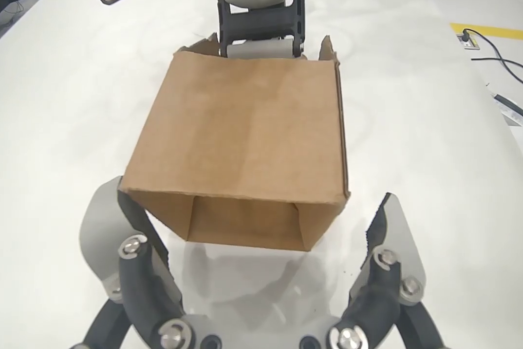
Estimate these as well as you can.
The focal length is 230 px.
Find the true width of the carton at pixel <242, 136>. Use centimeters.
My estimate is 8.5 cm.

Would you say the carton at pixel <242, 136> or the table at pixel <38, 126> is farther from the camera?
The table is more distant.

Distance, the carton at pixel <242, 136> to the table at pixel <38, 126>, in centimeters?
23.1 cm or so.

